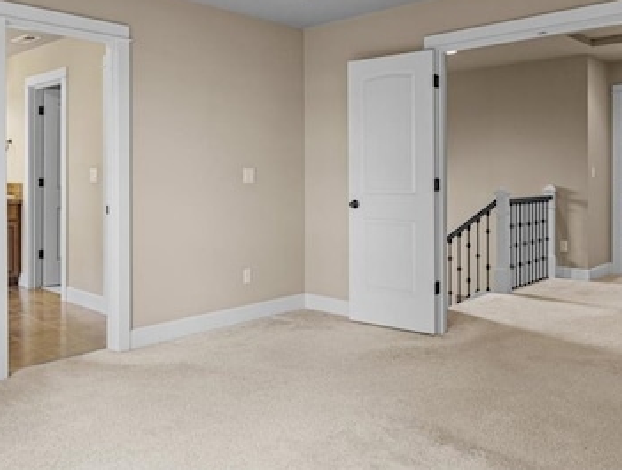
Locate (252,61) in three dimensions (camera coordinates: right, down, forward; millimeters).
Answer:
(-495, -1460, 4995)

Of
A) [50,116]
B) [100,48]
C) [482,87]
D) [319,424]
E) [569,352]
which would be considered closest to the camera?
[319,424]

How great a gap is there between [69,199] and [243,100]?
213cm

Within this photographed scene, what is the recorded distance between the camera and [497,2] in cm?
428

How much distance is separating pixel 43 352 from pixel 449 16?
377 centimetres

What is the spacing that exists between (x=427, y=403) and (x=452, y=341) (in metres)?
1.32

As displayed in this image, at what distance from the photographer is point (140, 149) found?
4.23m

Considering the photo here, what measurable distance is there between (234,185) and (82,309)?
6.31 feet

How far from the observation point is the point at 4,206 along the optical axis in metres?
3.55

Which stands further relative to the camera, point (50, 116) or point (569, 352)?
point (50, 116)

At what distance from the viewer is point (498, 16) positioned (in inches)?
168

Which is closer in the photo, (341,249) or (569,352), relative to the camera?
(569,352)

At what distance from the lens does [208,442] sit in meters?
2.81

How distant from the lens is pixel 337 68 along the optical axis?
17.2ft

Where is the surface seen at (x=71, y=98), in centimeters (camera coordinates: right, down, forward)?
(-231, -131, 562)

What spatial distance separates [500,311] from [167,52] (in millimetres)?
3642

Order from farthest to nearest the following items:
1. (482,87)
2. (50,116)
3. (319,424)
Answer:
1. (482,87)
2. (50,116)
3. (319,424)

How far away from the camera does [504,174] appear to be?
318 inches

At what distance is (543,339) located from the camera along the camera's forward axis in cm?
473

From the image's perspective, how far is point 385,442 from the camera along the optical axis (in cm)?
286

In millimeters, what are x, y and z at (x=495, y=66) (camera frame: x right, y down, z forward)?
(2353, -2185, 7942)

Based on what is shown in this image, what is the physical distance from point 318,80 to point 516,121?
3557mm

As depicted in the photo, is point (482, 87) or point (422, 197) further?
point (482, 87)
